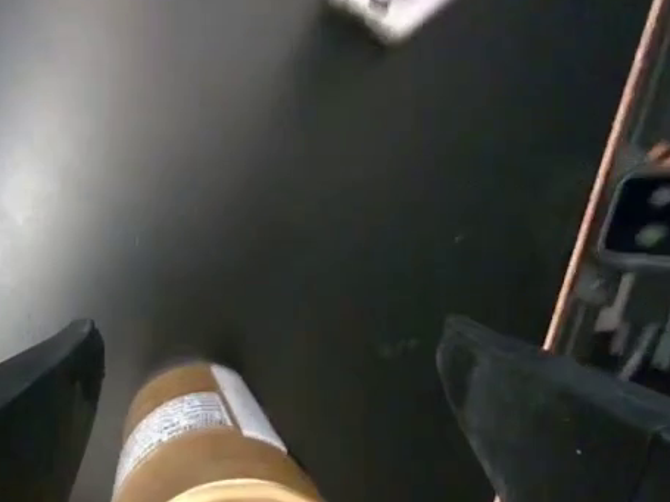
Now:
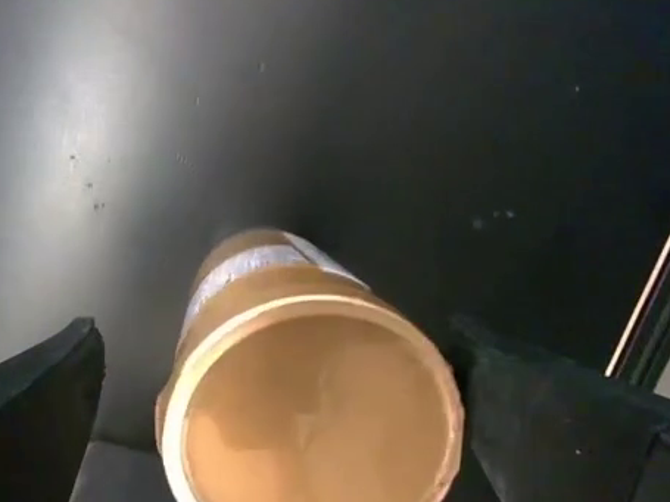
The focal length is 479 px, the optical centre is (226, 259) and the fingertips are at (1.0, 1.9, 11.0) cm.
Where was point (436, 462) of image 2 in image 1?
out of view
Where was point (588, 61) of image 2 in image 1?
[477, 205]
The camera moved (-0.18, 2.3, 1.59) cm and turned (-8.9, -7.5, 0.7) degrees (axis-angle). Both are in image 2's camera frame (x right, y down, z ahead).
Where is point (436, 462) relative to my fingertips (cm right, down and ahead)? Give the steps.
In image 1: out of view, so can't triangulate
Depth by eye ≈ 9.2 cm
Right of the camera = (x − centre x) × depth / focal length = (436 − 226) × 9.2 / 479 = 4.0 cm
Down from the camera = (y − centre y) × depth / focal length = (462 − 259) × 9.2 / 479 = 3.9 cm
Offset = (right, down, depth) − fingertips = (4.0, 3.9, 9.2) − (1.0, 1.9, 11.0) = (3.0, 2.0, -1.8) cm
Would the fingertips close on that exact spot? maybe
